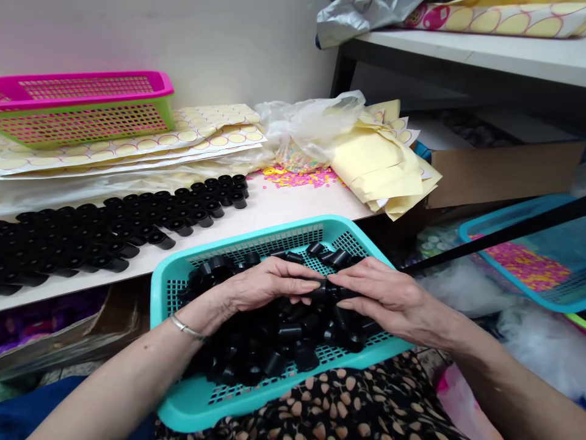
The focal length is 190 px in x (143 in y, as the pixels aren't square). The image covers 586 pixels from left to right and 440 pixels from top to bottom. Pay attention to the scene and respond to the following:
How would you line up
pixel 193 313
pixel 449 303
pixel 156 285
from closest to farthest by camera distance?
pixel 193 313, pixel 156 285, pixel 449 303

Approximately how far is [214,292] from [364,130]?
54.9 centimetres

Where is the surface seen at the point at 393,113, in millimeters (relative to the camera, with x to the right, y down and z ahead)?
(236, -333, 470)

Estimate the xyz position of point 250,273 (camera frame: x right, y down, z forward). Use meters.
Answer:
(-0.049, 0.082, 0.223)

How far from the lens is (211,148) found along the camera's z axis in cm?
42.4

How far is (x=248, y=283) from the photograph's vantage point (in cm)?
21.1

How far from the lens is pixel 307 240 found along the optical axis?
0.40m

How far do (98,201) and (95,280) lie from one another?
215 millimetres

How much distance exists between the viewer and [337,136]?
19.92 inches

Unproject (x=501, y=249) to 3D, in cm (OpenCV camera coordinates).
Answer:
(55.8, 10.6, 55.6)

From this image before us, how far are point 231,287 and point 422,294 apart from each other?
0.606 feet

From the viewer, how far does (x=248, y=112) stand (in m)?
0.49

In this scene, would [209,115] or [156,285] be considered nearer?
[156,285]

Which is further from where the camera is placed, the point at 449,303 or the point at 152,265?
the point at 449,303

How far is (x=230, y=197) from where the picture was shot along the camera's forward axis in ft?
1.28

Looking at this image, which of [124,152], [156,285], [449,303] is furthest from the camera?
[449,303]

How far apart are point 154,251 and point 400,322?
0.40 metres

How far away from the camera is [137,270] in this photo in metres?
0.33

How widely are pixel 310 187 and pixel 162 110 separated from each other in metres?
0.38

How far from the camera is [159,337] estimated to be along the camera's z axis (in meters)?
0.19

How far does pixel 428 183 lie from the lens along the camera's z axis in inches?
15.31

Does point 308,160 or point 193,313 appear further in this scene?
point 308,160

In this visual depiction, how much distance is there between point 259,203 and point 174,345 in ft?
1.08
